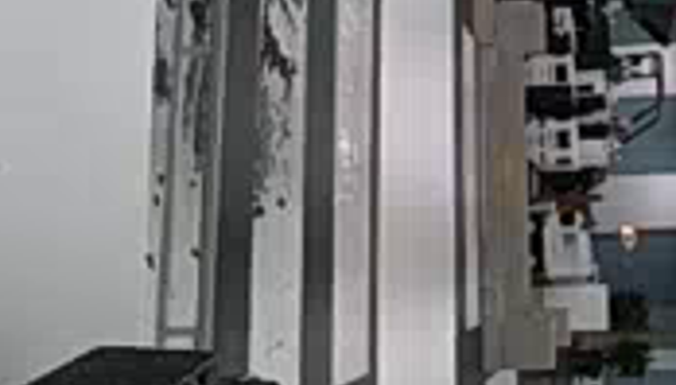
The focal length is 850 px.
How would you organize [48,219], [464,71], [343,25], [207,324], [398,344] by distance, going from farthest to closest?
[464,71] > [343,25] > [207,324] > [398,344] > [48,219]

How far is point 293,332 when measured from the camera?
296.7 cm

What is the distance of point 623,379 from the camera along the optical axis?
35.594ft

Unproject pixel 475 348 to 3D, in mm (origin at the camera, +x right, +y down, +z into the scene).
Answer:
(1026, 1145, 6282)

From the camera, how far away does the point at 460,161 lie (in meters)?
5.80

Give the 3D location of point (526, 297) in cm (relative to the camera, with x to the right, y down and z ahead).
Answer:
(160.0, 89.8, 712.3)

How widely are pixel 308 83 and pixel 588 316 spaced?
23.547 feet

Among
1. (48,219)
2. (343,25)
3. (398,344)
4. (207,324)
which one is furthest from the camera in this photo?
(343,25)

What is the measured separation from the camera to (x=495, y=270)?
6.80 meters

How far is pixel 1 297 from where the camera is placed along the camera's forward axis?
21.71 inches

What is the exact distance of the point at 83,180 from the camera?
62.4 centimetres

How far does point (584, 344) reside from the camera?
1119.4 centimetres

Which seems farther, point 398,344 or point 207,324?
point 207,324

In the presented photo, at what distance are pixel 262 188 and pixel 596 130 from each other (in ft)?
24.14

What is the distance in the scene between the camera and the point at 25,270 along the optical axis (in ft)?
1.87

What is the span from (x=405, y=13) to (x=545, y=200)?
7894 mm

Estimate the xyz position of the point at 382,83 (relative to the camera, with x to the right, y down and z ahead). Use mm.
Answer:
(73, -172, 1342)

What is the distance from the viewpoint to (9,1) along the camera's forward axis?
0.56m

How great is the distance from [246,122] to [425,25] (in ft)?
3.64

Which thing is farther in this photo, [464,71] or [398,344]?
[464,71]

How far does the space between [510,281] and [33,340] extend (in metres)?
6.55

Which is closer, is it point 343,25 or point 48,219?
point 48,219

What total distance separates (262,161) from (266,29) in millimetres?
423
